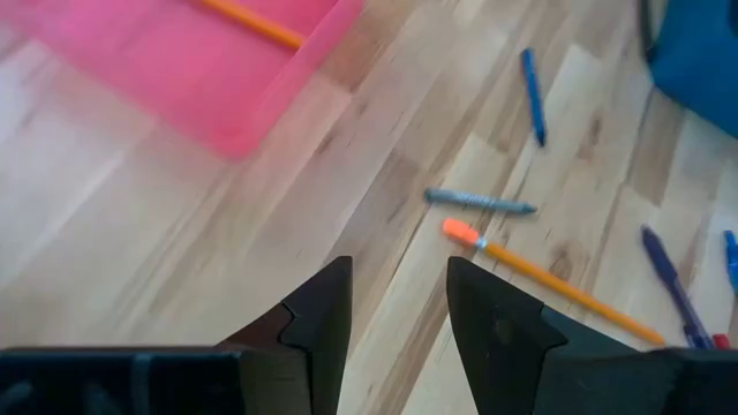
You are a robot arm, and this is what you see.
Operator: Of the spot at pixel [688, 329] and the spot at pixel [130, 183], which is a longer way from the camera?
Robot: spot at pixel [688, 329]
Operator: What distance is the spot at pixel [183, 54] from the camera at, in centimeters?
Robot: 24.9
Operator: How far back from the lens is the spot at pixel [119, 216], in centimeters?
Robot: 21.6
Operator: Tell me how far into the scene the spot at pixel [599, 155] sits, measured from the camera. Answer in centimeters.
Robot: 31.6
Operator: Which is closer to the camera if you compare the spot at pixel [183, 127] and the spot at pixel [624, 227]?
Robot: spot at pixel [183, 127]
